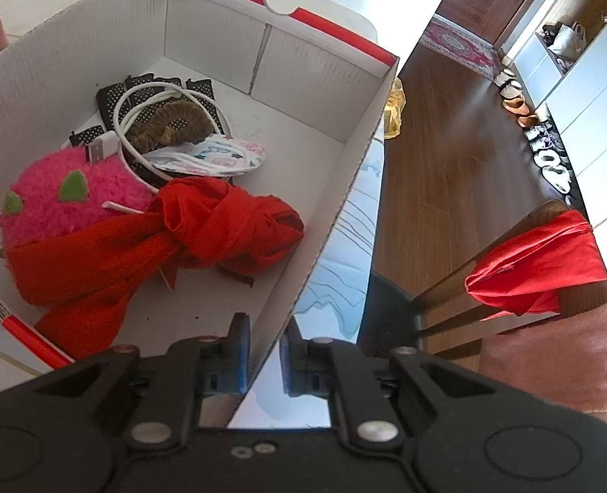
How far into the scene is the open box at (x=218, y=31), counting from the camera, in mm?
roughly 285 millimeters

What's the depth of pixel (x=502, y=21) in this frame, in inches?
roughly 92.8 inches

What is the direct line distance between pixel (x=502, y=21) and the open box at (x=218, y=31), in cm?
roughly 309.7 centimeters

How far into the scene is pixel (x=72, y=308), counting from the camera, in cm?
roughly 16.7 centimeters

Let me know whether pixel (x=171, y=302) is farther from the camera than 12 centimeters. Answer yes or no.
yes

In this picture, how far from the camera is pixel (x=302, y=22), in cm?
roughly 25.6 centimeters

